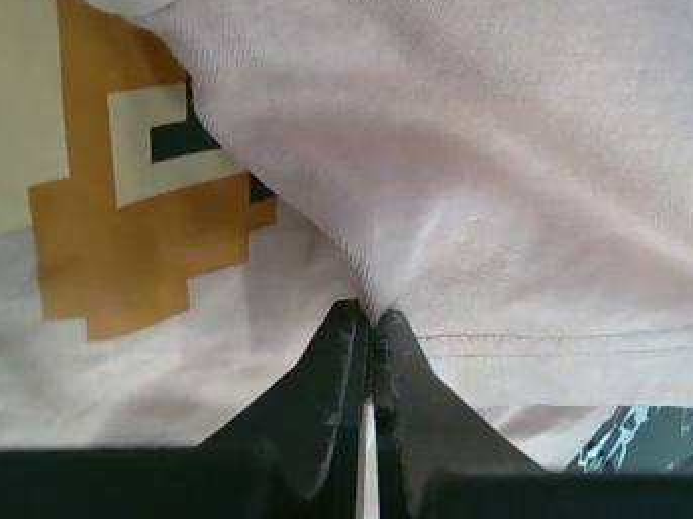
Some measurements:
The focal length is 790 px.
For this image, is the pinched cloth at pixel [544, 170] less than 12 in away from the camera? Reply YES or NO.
YES.
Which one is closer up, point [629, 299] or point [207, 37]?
point [207, 37]
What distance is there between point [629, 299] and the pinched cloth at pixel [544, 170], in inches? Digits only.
2.0
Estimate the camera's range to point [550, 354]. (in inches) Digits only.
7.7
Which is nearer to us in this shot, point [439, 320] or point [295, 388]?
point [295, 388]
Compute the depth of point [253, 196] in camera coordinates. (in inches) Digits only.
6.2
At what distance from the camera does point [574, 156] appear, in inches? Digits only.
6.6
